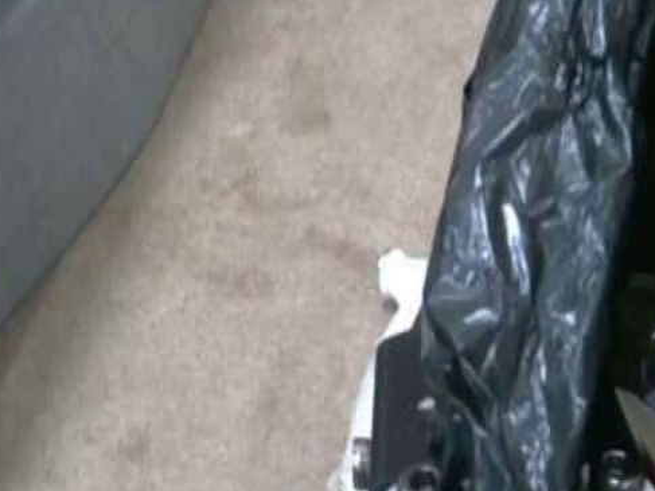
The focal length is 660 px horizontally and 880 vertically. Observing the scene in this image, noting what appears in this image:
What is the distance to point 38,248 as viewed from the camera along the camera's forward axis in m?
0.654

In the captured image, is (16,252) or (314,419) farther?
(16,252)

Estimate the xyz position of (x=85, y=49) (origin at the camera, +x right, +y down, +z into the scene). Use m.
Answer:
(-0.218, -0.131, 0.644)

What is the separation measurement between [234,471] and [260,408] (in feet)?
0.142

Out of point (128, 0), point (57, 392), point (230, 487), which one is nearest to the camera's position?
point (230, 487)

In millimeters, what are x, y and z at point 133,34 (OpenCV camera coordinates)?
(-191, -155, 703)

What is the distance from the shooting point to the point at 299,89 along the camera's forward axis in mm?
741

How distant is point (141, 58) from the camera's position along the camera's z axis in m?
0.717

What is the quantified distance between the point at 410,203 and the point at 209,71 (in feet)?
0.991

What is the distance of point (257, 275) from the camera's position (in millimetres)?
606

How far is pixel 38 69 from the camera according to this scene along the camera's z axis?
23.77 inches

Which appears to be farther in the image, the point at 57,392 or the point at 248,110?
the point at 248,110

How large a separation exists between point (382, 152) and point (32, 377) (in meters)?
0.354

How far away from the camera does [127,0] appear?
687 millimetres

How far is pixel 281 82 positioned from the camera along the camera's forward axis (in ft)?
2.471

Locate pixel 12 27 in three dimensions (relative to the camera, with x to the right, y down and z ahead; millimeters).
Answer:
(-251, -129, 575)

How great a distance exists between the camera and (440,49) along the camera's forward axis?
727mm

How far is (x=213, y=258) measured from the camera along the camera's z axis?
0.631 metres

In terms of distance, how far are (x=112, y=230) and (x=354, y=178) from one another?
0.244 metres

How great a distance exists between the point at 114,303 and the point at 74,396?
2.98 inches

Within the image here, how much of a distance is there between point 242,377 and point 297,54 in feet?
1.088

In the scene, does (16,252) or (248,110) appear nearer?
(16,252)

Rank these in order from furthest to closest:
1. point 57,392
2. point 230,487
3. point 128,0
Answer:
point 128,0, point 57,392, point 230,487
